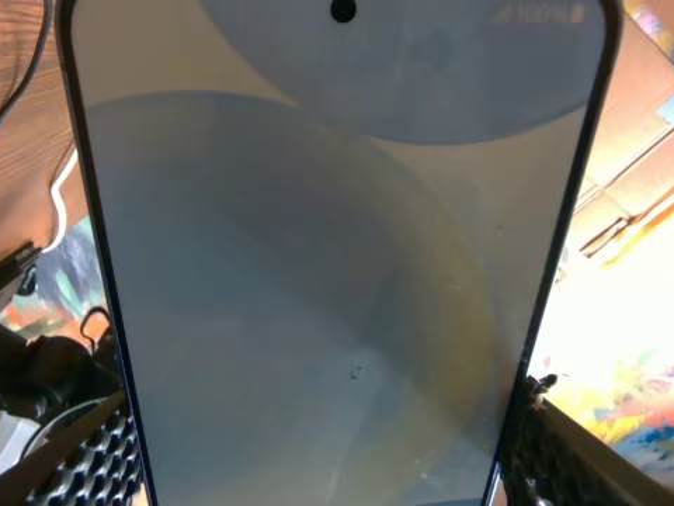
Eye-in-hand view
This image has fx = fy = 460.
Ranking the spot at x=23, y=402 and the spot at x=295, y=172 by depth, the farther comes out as the spot at x=23, y=402.
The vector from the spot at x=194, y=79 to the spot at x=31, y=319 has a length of 1.197 m.
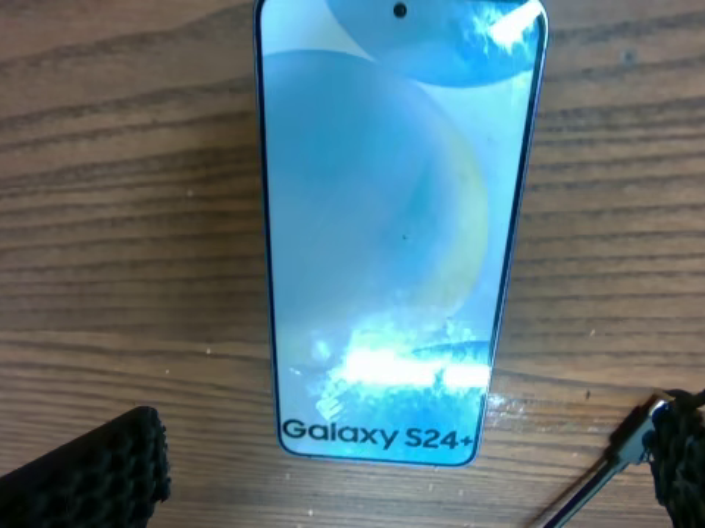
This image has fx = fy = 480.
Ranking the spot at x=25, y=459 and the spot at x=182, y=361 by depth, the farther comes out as the spot at x=25, y=459.
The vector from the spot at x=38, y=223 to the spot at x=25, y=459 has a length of 0.111 m.
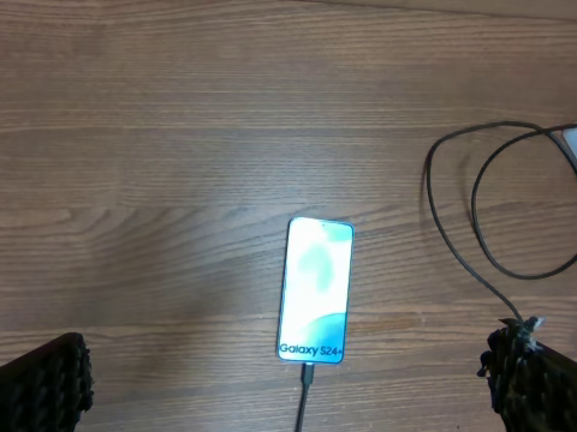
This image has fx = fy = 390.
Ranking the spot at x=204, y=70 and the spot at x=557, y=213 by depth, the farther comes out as the spot at x=557, y=213.
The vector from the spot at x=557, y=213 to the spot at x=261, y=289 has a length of 0.403 m.
